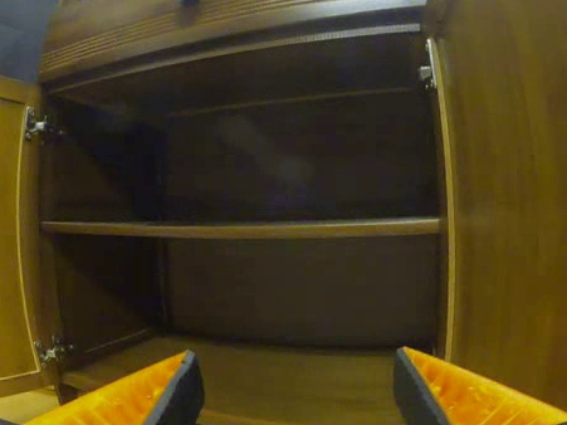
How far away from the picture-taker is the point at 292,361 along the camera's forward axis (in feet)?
2.167

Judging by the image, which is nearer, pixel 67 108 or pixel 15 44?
pixel 67 108

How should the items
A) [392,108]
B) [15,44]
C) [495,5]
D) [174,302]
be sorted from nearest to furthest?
[495,5], [392,108], [174,302], [15,44]

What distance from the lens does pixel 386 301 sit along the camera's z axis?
2.331ft

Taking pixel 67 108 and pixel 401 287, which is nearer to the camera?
pixel 67 108

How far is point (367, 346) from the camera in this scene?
722 mm

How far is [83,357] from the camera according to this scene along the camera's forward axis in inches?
22.38

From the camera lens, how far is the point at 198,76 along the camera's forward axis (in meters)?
0.493

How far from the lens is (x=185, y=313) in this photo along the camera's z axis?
33.02 inches

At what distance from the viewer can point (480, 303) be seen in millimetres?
246

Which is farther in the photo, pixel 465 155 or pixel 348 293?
pixel 348 293

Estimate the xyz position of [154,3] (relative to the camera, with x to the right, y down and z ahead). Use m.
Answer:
(-0.165, -0.290, 0.417)

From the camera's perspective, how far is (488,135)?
21.9 cm

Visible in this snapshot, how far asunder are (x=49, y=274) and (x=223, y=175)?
40.0cm

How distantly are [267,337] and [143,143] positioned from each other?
0.508 m

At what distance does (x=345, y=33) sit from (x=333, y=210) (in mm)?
415

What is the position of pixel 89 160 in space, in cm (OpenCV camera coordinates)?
(-32.7, -9.3, 61.6)

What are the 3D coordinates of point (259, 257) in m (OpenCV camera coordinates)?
(-0.047, 0.100, 0.782)

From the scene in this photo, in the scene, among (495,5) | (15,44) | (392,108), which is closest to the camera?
(495,5)

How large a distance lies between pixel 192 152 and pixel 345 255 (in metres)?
0.385

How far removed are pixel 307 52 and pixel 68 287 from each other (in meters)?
0.522

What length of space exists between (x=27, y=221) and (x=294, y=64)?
1.430 feet

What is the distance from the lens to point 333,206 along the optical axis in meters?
0.721
